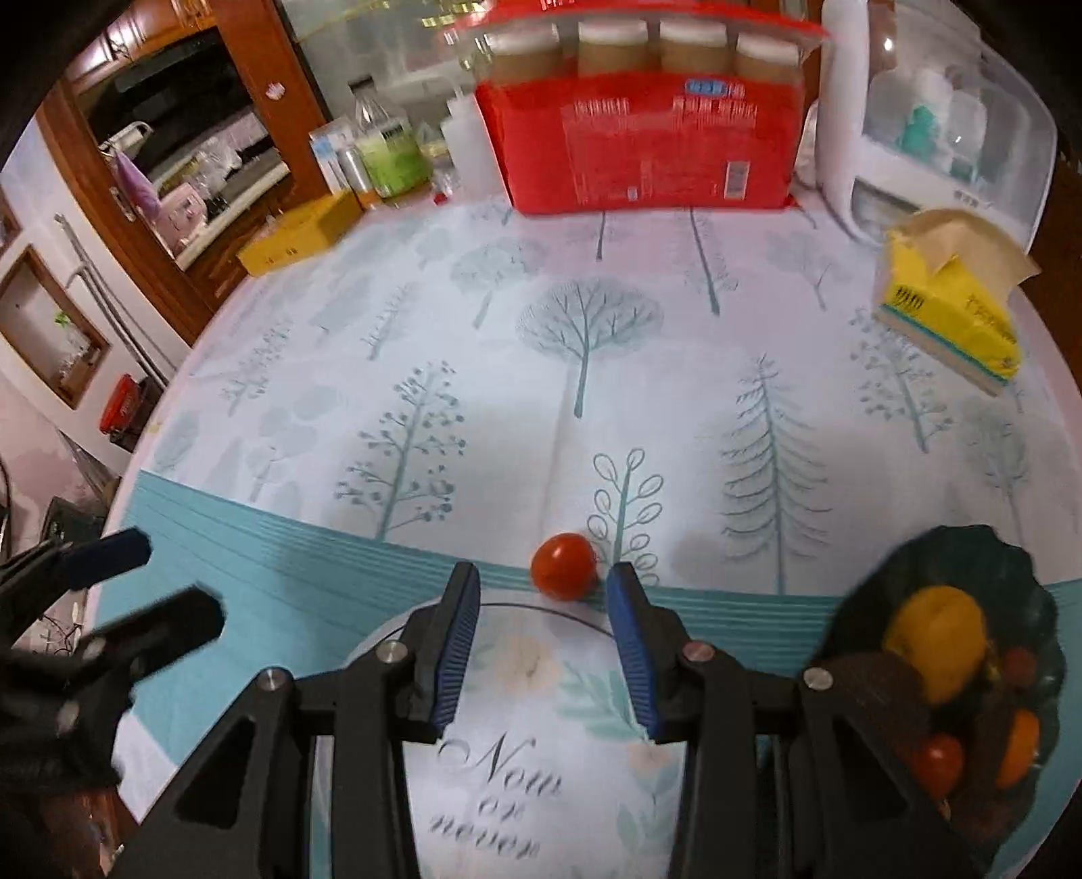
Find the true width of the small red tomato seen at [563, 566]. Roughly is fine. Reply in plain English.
29 mm or so.
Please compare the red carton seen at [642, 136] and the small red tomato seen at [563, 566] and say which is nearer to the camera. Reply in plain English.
It's the small red tomato.
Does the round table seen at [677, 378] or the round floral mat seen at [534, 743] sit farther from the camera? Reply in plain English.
The round table is more distant.
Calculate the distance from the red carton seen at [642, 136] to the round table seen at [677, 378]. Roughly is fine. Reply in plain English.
~219 mm
